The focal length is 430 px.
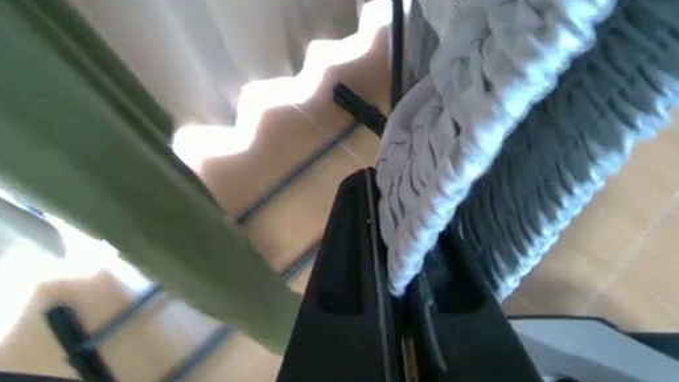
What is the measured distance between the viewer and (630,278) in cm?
76.8

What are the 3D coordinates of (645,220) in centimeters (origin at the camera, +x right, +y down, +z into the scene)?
(60.9, 5.8, 82.7)

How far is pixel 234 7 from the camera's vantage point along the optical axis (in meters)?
0.704

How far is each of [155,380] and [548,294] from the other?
69.7cm

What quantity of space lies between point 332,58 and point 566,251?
2.036ft

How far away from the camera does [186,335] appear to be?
0.729 m

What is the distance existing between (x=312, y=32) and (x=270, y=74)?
0.390 feet

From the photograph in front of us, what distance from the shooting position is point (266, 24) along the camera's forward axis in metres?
0.768

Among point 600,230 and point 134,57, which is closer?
point 134,57

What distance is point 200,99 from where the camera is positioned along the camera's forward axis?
773mm

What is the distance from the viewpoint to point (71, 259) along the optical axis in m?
0.786

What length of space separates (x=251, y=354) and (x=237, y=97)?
48.0 centimetres

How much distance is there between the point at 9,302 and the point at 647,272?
1.145 m

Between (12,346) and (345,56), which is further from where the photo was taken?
(345,56)

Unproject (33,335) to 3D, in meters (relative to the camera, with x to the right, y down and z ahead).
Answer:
(-0.523, 0.247, 0.733)

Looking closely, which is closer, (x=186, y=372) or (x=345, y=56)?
(x=186, y=372)

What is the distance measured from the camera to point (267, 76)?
85.4cm

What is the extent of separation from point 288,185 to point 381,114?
0.235 meters

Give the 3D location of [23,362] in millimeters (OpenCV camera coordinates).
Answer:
(-524, 285, 709)

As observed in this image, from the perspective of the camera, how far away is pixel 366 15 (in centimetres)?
92.8

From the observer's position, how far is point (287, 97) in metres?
0.912
